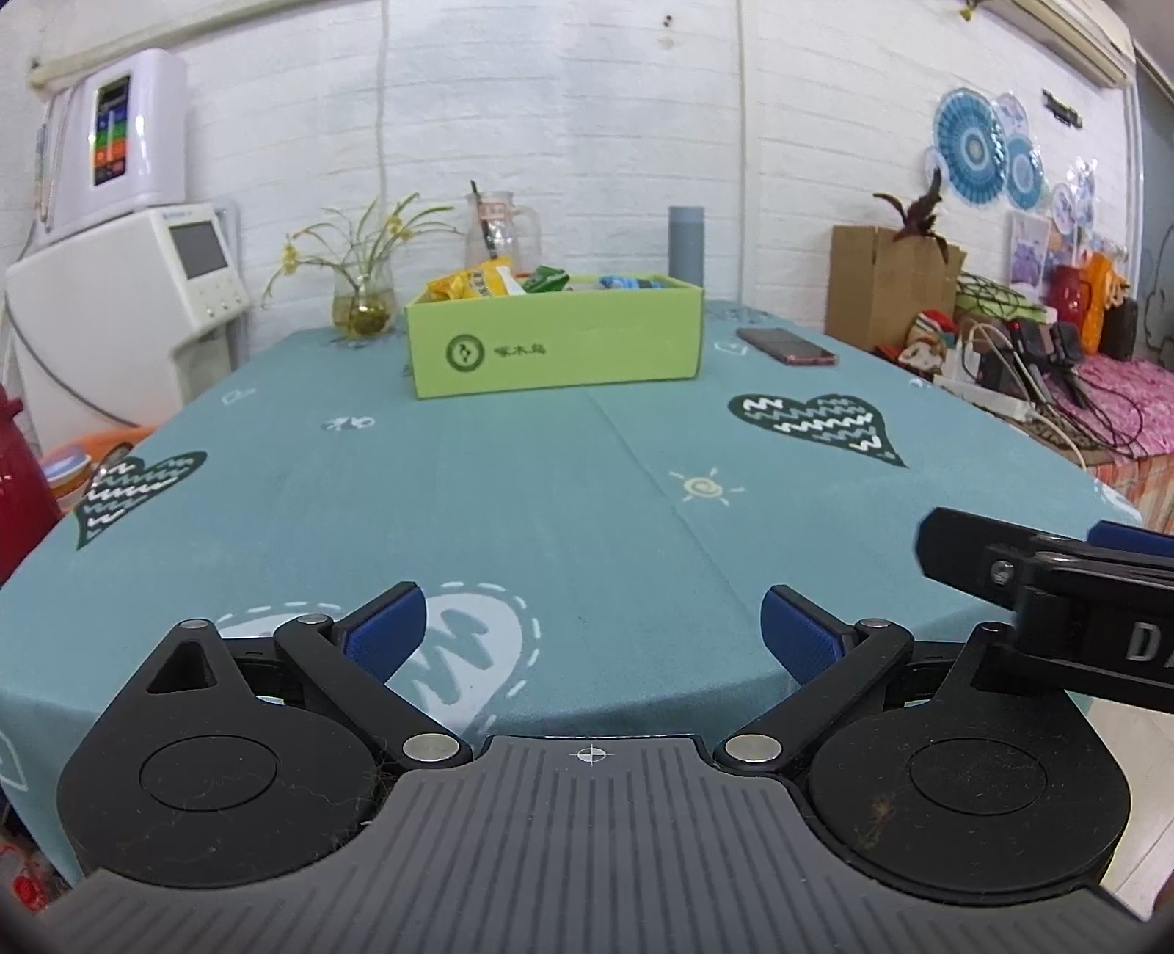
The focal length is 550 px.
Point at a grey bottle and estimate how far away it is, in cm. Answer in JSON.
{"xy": [687, 246], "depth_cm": 82.9}
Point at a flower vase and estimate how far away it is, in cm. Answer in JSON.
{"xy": [360, 301], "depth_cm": 77.2}
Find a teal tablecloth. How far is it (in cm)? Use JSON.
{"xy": [514, 514], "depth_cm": 31.6}
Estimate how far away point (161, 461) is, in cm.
39.6
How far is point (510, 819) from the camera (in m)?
0.049
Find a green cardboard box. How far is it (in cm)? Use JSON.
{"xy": [555, 346], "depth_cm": 50.2}
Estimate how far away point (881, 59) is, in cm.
86.0
